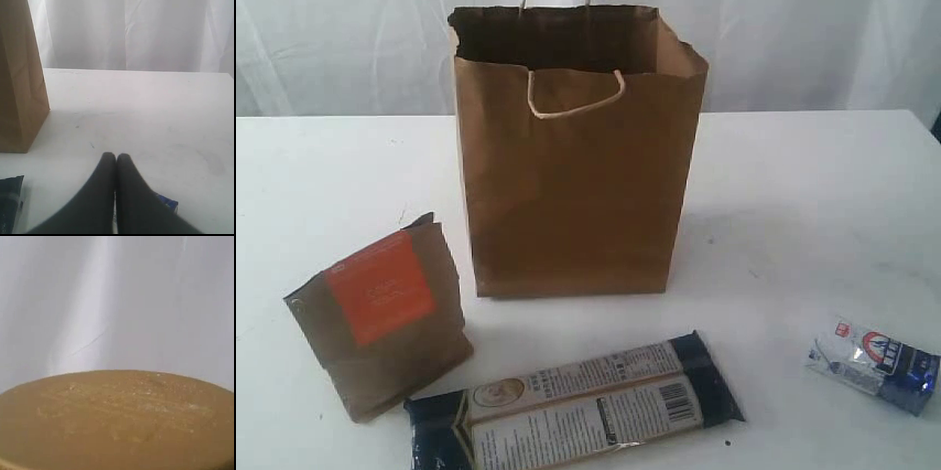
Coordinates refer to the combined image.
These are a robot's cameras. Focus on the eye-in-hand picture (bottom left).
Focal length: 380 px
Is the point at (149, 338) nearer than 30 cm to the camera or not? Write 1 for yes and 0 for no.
0

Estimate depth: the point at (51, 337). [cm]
About 58.9 cm

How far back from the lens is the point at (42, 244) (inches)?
About 22.0 in

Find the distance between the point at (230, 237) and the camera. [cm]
About 65.5 cm

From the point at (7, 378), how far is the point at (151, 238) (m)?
About 0.317 m

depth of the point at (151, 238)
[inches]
About 24.1 in

